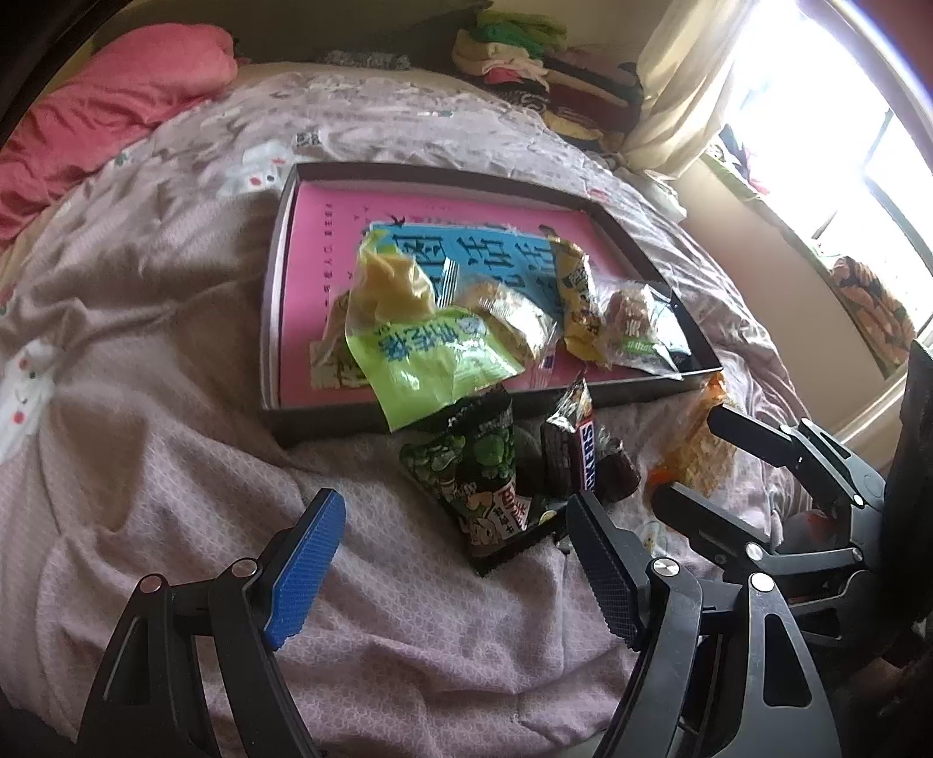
Is the green packet seen at (x=419, y=367) too wide to fit between gripper fingers opened all the way to 8cm? True or false?
false

Where the green-printed dark packet seen at (x=465, y=467) currently is, that's where the green packet seen at (x=419, y=367) should go; what's the move in the camera's left/right, up/down and forward/back directions?
right 1.7cm, down 3.8cm, forward 0.6cm

